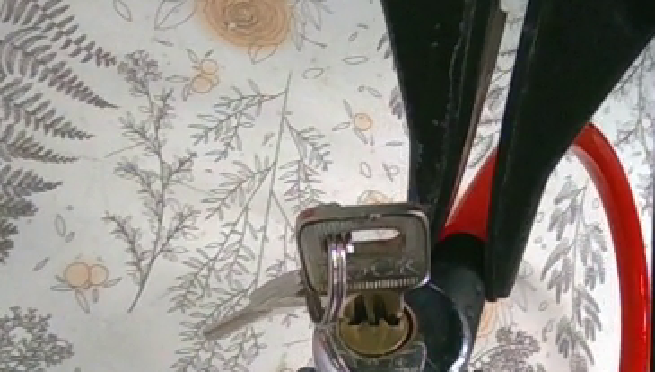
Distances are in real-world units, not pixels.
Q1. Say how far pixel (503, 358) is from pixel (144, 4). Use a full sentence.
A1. Pixel (144, 4) lies at a distance from pixel (503, 358) of about 234 mm.

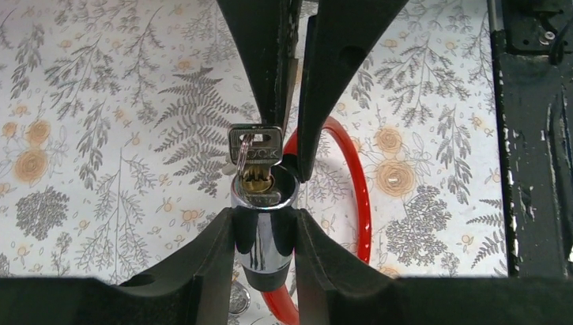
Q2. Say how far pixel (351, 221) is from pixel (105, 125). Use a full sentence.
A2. Pixel (105, 125) lies at a distance from pixel (351, 221) of about 300 mm.

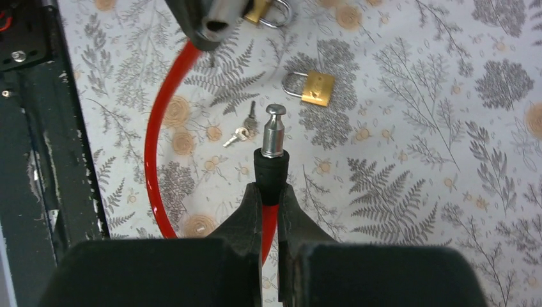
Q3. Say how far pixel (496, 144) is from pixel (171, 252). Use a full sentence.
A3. Pixel (171, 252) lies at a distance from pixel (496, 144) of about 384 mm.

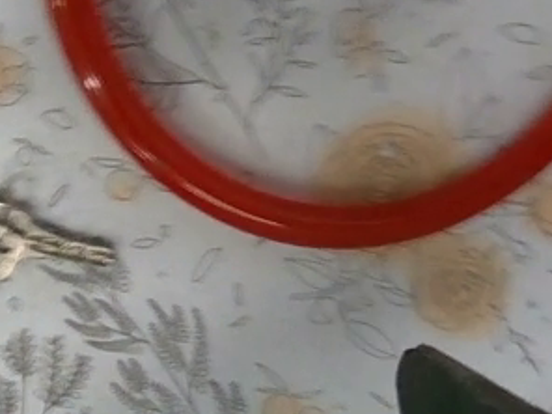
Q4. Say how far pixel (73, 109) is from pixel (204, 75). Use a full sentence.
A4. Pixel (204, 75) lies at a distance from pixel (73, 109) of about 37 mm.

